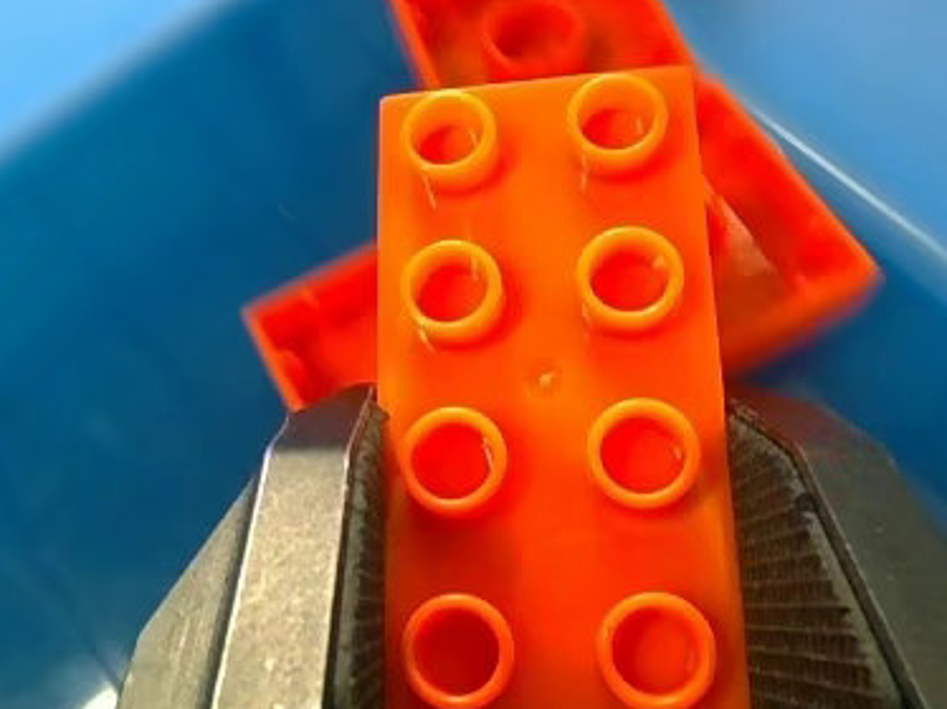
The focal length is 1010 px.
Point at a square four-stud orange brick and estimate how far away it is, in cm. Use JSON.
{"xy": [565, 608], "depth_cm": 8.0}
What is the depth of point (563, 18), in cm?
11.8
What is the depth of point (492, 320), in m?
0.089
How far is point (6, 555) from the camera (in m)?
0.118
